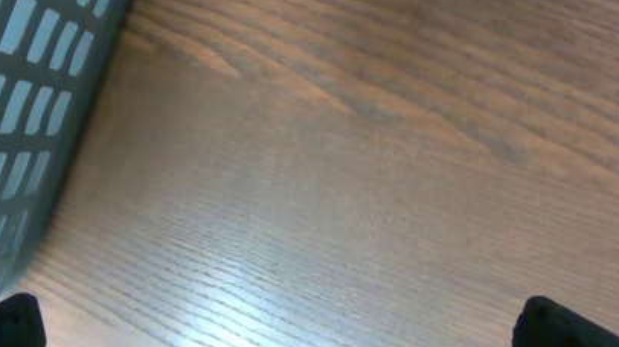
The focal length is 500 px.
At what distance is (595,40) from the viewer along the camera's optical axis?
30.3 centimetres

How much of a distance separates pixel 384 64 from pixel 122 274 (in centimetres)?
21.9

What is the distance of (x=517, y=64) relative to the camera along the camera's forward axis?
30.7cm

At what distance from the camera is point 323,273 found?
0.315 metres

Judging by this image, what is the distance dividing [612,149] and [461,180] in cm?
8.8

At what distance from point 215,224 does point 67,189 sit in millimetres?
106

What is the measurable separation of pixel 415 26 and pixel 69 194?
253 millimetres

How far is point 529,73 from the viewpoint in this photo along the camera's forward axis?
30.6 cm

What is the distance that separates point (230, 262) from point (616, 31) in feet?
0.900

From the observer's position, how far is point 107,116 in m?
0.324

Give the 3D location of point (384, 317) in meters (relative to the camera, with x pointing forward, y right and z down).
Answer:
(0.313, 0.046, 0.088)

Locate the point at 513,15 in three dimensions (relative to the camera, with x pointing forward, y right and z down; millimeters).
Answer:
(306, 124, -97)

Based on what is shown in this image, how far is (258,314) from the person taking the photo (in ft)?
1.045

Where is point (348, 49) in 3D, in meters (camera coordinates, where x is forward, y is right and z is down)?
(0.313, 0.024, -0.079)

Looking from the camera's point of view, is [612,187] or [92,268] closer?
[612,187]

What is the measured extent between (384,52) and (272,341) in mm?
196

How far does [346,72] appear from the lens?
1.028 ft

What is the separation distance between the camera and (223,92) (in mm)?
319

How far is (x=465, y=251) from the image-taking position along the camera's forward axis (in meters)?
0.309
